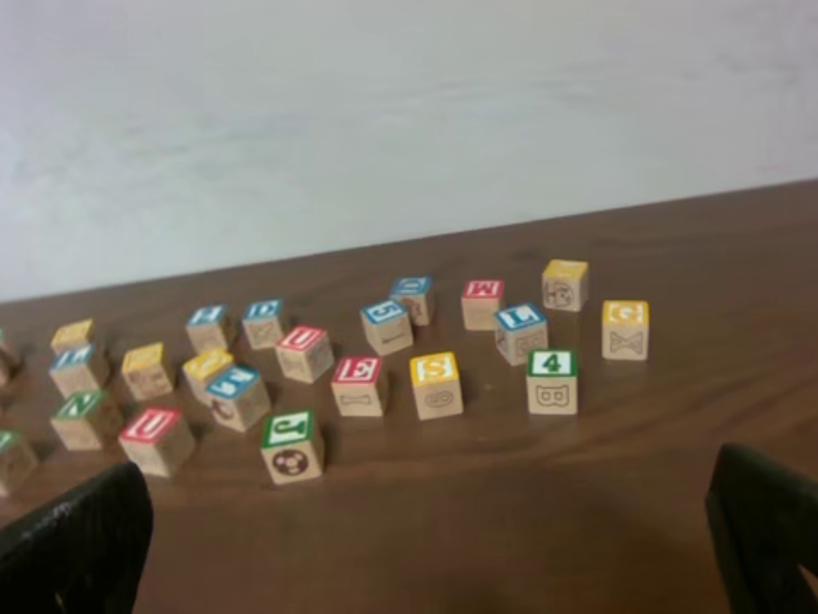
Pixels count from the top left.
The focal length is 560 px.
As seen in the photo, from the green-faced cube at pixel x=292, y=446 the gripper is off to the right.
compared to the green-faced cube at pixel x=292, y=446, the red-faced cube at pixel x=155, y=440 is more to the left in this shot.
